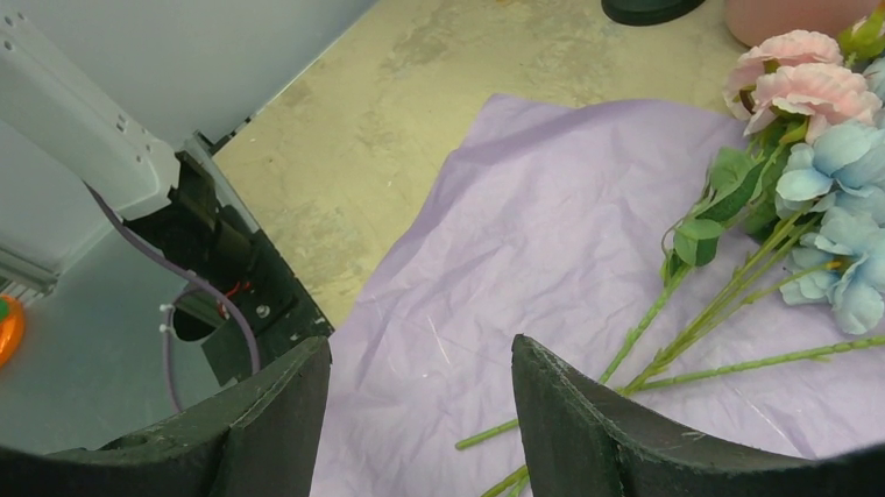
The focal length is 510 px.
Q: I'm aiming for the pale-blue flower at x=856, y=250: left or right from here?
A: Going by the photo, right.
Q: am i left of the big pink rose at x=821, y=92
A: yes
Q: How far to go forward till I'm level with the pale-blue flower at x=856, y=250?
A: 5.8 inches from the fingertips.
Q: The big pink rose at x=821, y=92 — how far ahead of the fingertips along the approach axis?
A: 9.0 inches ahead.
